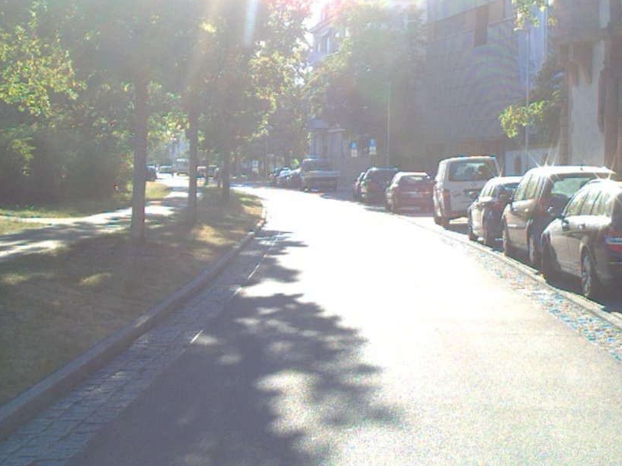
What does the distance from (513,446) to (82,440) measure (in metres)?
2.41

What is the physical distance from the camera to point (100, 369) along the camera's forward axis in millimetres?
9827

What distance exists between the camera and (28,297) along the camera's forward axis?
12123 mm

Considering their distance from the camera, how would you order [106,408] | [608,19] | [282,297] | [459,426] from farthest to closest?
[608,19]
[282,297]
[106,408]
[459,426]

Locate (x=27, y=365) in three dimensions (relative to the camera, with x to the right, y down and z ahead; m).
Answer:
(-2.04, 0.91, 9.25)

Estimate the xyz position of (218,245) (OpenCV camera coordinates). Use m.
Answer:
(-1.71, 0.21, 23.28)

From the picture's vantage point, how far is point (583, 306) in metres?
14.9

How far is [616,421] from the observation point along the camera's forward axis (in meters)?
7.62

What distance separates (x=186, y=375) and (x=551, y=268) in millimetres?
9998

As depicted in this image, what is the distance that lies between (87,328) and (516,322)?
175 inches

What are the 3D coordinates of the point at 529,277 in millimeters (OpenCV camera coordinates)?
(3354, 659, 18886)

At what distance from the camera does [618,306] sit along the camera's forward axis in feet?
47.6

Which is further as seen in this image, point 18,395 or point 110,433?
point 18,395

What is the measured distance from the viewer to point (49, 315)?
11.6 metres

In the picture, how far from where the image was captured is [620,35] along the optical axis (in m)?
33.5

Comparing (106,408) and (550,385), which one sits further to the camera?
(550,385)

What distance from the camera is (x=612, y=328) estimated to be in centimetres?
1265

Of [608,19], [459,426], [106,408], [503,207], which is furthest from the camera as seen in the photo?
[608,19]

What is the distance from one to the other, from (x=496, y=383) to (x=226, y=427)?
8.03 ft

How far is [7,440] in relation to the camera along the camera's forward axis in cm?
721

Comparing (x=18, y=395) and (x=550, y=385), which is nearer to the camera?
(x=18, y=395)

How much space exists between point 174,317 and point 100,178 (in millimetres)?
34486

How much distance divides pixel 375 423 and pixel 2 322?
15.3ft
